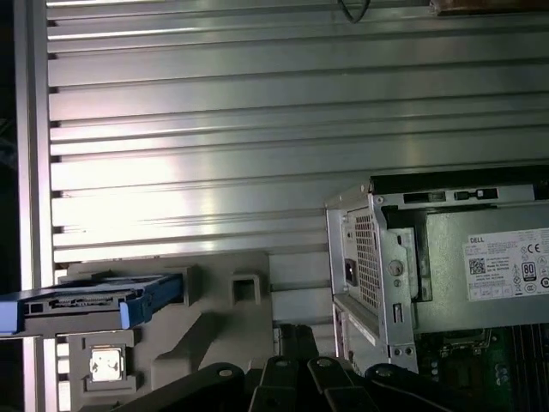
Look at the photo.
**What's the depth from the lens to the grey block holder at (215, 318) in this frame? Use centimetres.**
36.3

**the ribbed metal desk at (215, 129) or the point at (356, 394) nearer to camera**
point at (356, 394)

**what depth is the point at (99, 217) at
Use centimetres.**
37.4

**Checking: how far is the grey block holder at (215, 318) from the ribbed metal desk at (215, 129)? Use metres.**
0.209

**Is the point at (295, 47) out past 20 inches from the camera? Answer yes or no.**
No

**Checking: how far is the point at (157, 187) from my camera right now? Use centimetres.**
37.7

